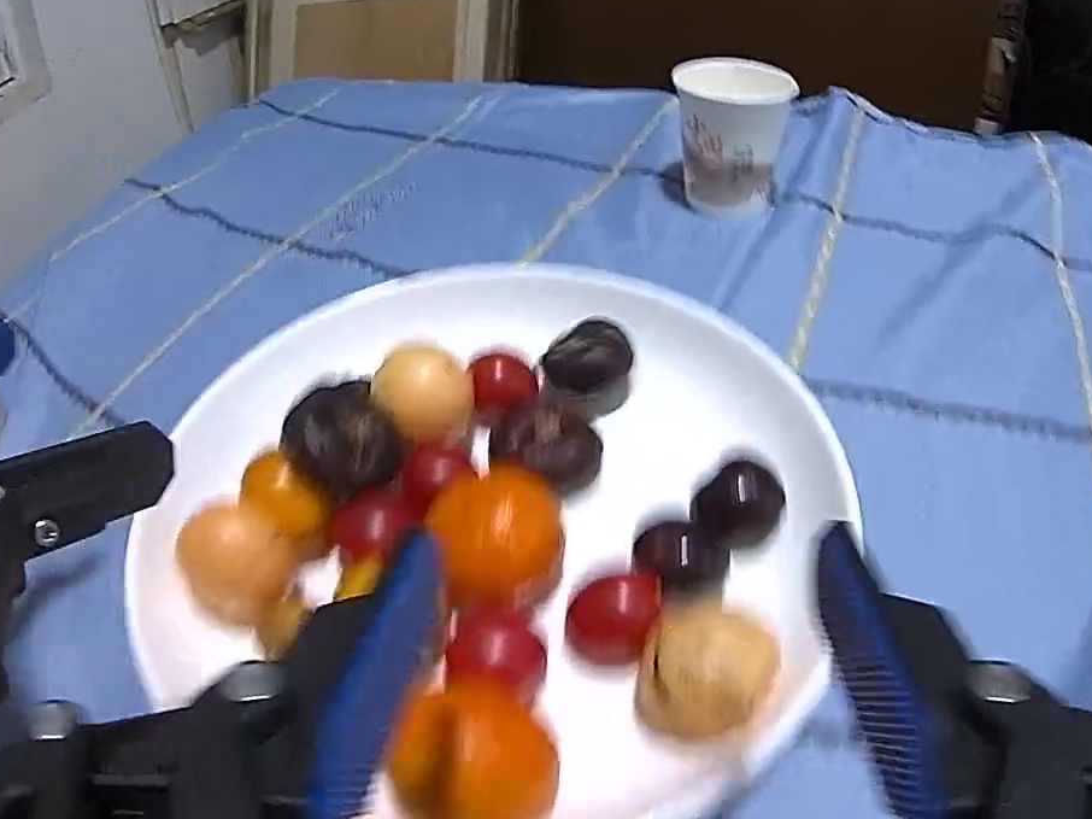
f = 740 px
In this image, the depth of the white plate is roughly 0.288 m.
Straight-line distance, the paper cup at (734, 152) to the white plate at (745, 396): 0.184 m.
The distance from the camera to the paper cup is 0.416 m.
